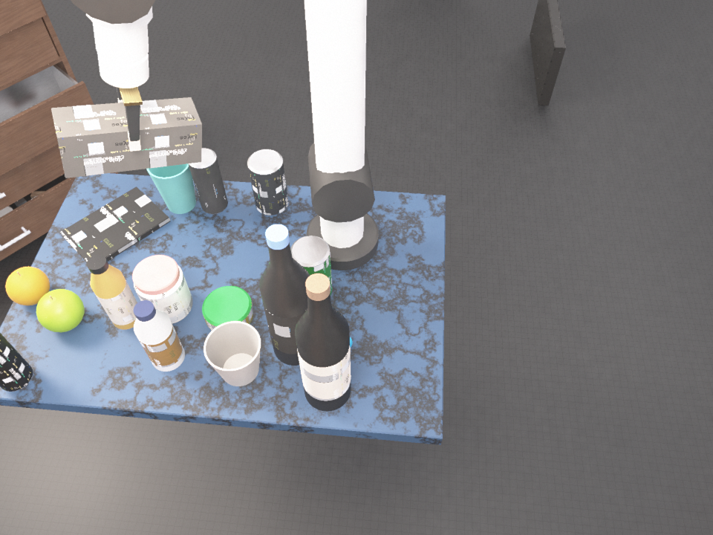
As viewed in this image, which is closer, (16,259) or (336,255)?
(336,255)

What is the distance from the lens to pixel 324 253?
40.45 inches

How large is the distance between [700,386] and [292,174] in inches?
56.62

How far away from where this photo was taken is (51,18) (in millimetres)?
2811

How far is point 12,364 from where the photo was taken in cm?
97.0

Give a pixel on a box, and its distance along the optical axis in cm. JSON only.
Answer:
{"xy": [108, 137], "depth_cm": 88.3}

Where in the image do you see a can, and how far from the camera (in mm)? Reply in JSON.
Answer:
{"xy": [227, 306], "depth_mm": 1069}

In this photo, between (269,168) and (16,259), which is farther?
(16,259)

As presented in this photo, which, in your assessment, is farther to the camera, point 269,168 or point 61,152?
point 269,168

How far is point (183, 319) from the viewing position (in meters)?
1.095

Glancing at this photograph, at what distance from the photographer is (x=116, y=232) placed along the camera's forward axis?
1198mm

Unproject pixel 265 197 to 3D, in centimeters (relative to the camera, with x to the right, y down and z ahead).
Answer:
(-17.4, -13.4, 119.1)

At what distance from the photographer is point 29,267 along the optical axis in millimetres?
1092

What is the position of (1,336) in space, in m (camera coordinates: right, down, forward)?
(-0.537, 0.105, 0.943)

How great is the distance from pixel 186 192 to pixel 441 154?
127.6 centimetres

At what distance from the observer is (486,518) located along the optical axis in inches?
59.73

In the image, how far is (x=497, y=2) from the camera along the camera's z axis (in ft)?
9.414

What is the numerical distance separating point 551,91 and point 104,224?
70.60 inches

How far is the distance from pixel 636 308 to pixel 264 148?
137.5cm
